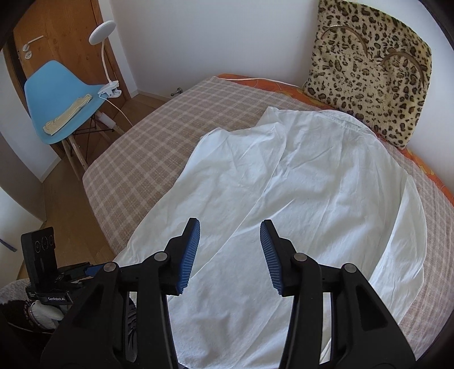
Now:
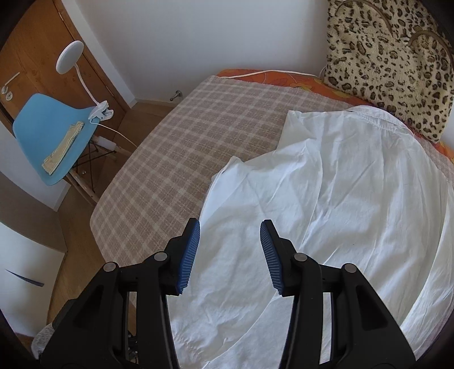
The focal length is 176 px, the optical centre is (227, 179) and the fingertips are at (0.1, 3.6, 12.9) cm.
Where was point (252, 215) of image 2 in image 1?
[226, 167]
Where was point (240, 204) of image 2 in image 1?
[219, 159]
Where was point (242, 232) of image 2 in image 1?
[217, 177]
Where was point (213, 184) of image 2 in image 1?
[200, 142]
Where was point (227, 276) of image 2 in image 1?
[200, 210]
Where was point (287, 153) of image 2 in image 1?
[260, 131]
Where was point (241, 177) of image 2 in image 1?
[222, 139]
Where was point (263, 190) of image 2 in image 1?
[237, 149]
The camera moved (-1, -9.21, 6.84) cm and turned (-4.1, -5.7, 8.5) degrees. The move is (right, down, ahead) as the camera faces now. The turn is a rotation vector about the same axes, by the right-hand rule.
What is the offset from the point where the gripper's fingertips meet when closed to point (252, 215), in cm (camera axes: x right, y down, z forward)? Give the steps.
In image 1: (226, 167)
Lens distortion: small
Corrected for the turn = (226, 167) rotated by (4.1, 5.7, -8.5) degrees = (241, 153)
Disparity in y = 153 - 215 = -62 px
Pixels from centre = 153 - 179 = -26 px
Depth = (focal length · move down - pixels from centre · move ahead) / disparity = (176 · (-9.21) - (-26) · 6.84) / (-62) = (-1620.96 - (-177.84)) / (-62) = -1443.12 / (-62) = 23.3 cm
Right of the camera = (x - centre x) · depth / focal length = (252 - 227) · 23.3 / 176 = 3.3 cm
Down from the camera = (y - centre y) · depth / focal length = (215 - 179) · 23.3 / 176 = 4.8 cm
From the fingertips = (right, down, depth) - fingertips = (3.3, 4.8, 23.3) - (0.1, 3.6, 12.9) = (3.2, 1.2, 10.4) cm
Between the fingers? no
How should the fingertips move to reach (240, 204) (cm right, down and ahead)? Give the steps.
In image 1: (219, 159)
Lens distortion: small
Corrected for the turn = (219, 159) rotated by (4.1, 5.7, -8.5) degrees = (233, 146)
Disparity in y = 146 - 204 = -58 px
Pixels from centre = 146 - 179 = -33 px
Depth = (focal length · move down - pixels from centre · move ahead) / disparity = (176 · (-9.21) - (-33) · 6.84) / (-58) = (-1620.96 - (-225.72)) / (-58) = -1395.24 / (-58) = 24.1 cm
Right of the camera = (x - centre x) · depth / focal length = (240 - 227) · 24.1 / 176 = 1.8 cm
Down from the camera = (y - centre y) · depth / focal length = (204 - 179) · 24.1 / 176 = 3.4 cm
From the fingertips = (right, down, depth) - fingertips = (1.8, 3.4, 24.1) - (0.1, 3.6, 12.9) = (1.7, -0.2, 11.2) cm
Between the fingers? no
